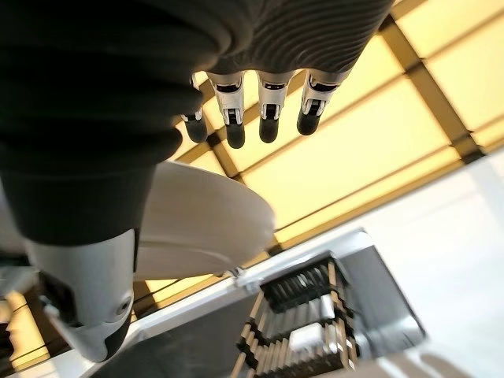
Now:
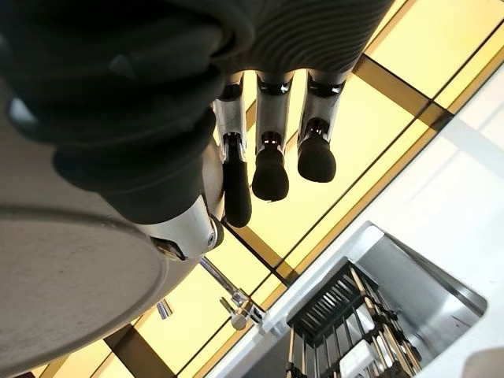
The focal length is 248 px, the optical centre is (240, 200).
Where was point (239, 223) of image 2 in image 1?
moved
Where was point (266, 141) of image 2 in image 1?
moved
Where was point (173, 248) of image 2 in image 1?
moved
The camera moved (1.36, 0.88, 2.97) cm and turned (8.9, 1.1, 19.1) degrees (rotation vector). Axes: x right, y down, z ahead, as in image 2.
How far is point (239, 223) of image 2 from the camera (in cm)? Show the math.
In image 1: it moved, so can't triangulate
Depth ≈ 13.9 cm
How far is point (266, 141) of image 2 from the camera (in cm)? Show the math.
In image 1: it moved, so can't triangulate
Depth ≈ 15.0 cm
